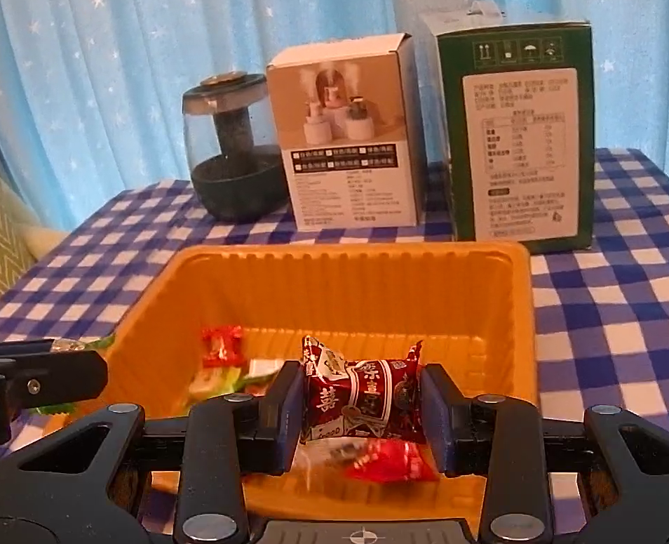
**Question:** Report the depth value at the spot at pixel 353,385.
[A] 3 cm [B] 29 cm [C] 14 cm [D] 7 cm
**Answer:** C

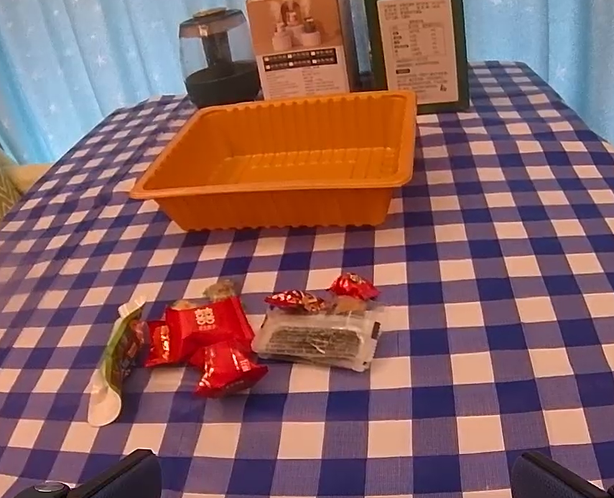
**Question:** Report the depth value at the spot at pixel 1,492.
[A] 57 cm [B] 105 cm [C] 193 cm [D] 31 cm
**Answer:** D

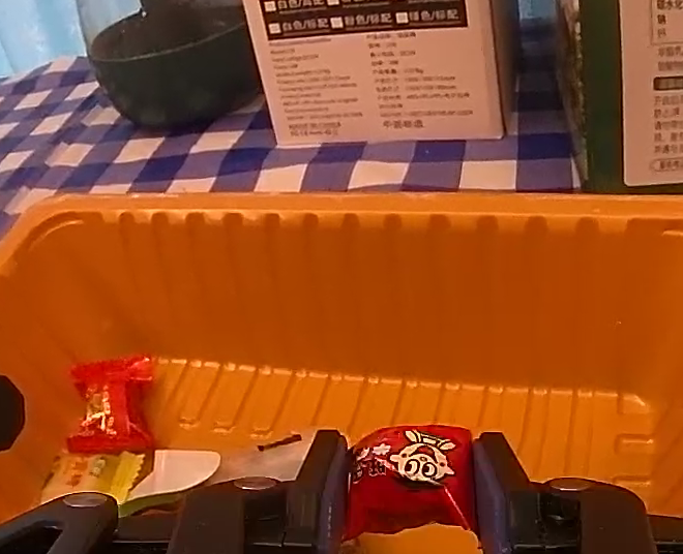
**Question:** Report the depth value at the spot at pixel 391,109.
[A] 41 cm [B] 74 cm
**Answer:** A

